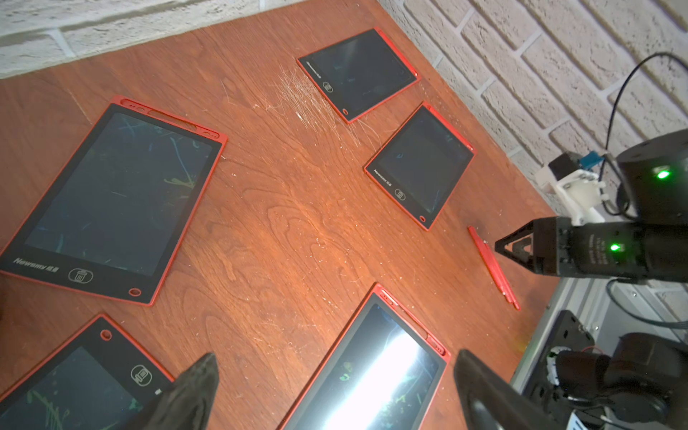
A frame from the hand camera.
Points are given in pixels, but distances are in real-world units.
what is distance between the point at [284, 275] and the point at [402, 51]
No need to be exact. 494 mm.
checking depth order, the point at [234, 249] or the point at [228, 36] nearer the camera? The point at [234, 249].
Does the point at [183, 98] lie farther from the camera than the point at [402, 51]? No.
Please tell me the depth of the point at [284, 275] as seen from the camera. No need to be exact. 308 mm.
